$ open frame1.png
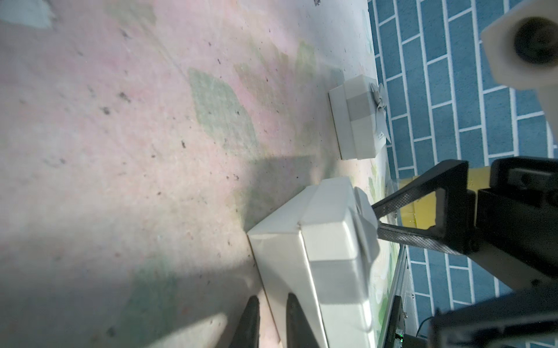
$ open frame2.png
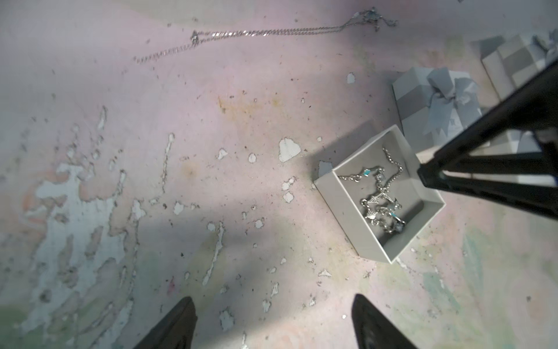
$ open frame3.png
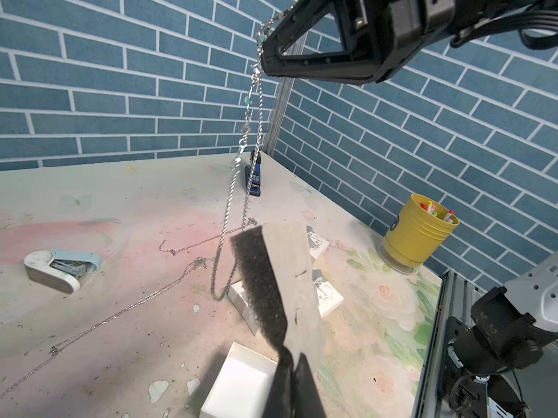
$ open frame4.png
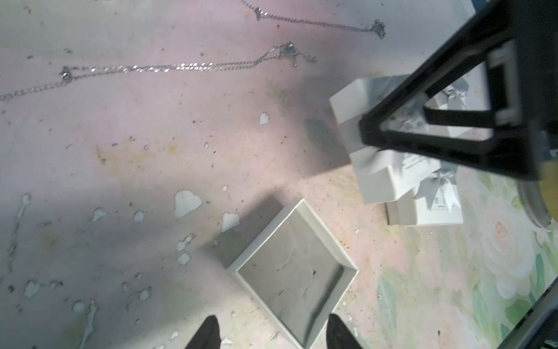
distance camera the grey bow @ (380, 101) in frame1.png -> About 199 mm.
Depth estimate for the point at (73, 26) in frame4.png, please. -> It's roughly 162 mm from the lens.
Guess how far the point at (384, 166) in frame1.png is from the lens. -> Looks like 419 mm.
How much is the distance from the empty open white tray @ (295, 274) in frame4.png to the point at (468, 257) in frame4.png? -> They're about 250 mm apart.
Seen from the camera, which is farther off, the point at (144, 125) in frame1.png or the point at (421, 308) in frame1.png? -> Probably the point at (421, 308) in frame1.png.
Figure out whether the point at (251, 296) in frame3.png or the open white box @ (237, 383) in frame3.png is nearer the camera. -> The point at (251, 296) in frame3.png is closer to the camera.
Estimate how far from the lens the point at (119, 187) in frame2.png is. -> Roughly 127 mm.
